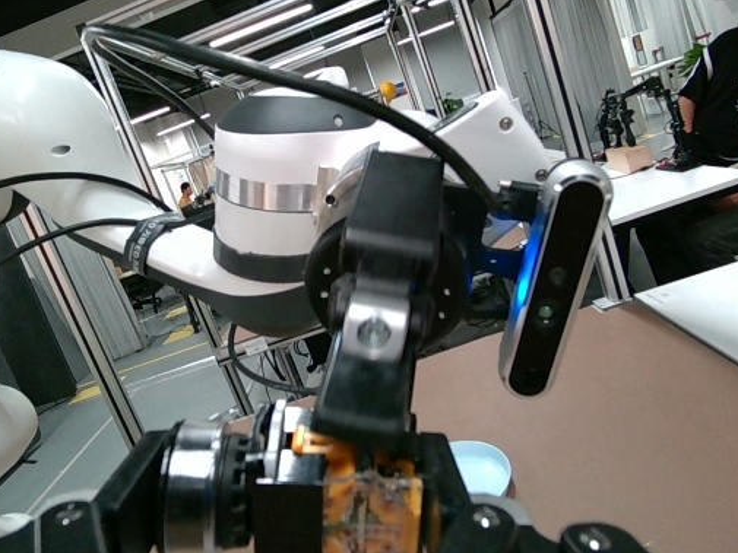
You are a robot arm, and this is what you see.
Could you estimate how far point <456, 231> is from the camera?
22.0 cm

Could you estimate how far the switch at <370, 514> is from the camera?
13.9 cm

Could you estimate how far point <560, 209> is from the camera?
20.2 cm

Could you estimate how far point <643, 517> is from the camera?
68.8 cm

Could you estimate how far point <455, 156> is from the camera?
21.1 cm

Could you estimate how far point <681, 225> is from the camera?
215.9 cm

When you look at this picture and think about how far things are from the camera, which would you say is nearer, point <712, 457> or point <390, 407>?
point <390, 407>

Compute the norm of the vector from the switch at <370, 514> to point <643, 517>.
67.4 cm

